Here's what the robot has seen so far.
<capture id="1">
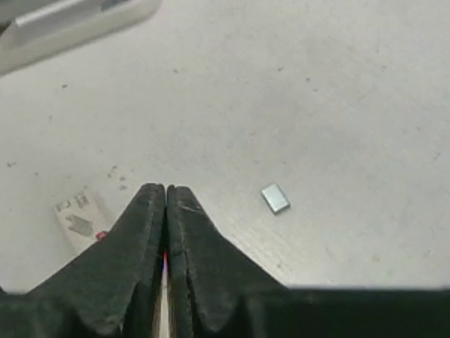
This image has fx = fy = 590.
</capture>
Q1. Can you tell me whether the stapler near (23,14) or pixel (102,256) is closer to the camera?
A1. Pixel (102,256)

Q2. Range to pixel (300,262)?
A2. About 40.0 cm

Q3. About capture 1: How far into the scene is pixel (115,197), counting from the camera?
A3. About 44.0 cm

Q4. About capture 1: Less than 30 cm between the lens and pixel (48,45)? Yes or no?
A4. Yes

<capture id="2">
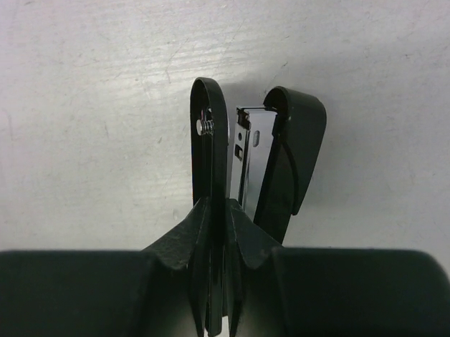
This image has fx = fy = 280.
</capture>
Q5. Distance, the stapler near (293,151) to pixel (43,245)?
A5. About 19.8 cm

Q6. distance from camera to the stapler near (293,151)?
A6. About 13.3 cm

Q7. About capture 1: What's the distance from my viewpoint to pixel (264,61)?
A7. About 46.9 cm

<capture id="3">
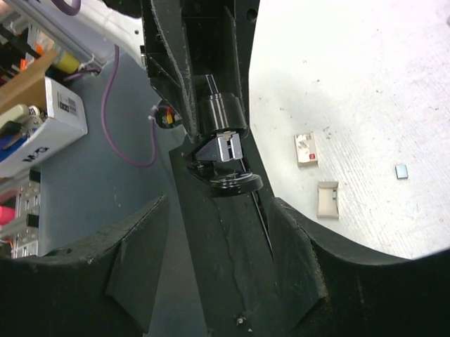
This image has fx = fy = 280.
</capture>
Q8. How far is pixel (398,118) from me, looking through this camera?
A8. About 41.4 cm

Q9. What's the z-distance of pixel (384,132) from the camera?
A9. About 41.5 cm

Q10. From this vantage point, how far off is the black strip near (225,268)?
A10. About 44.0 cm

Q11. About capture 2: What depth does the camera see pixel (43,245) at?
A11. About 21.1 cm

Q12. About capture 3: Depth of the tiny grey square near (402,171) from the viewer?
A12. About 38.4 cm

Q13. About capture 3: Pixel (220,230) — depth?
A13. About 46.4 cm

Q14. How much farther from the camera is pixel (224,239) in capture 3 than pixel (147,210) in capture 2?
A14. 26.4 cm

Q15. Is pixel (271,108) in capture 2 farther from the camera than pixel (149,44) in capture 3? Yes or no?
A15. No

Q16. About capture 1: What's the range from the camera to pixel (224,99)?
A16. About 46.0 cm

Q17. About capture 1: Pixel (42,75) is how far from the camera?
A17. About 49.8 cm

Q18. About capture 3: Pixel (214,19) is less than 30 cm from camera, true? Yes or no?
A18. Yes

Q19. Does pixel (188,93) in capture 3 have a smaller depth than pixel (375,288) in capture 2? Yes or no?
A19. No

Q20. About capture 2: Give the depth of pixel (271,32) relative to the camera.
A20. About 15.3 cm

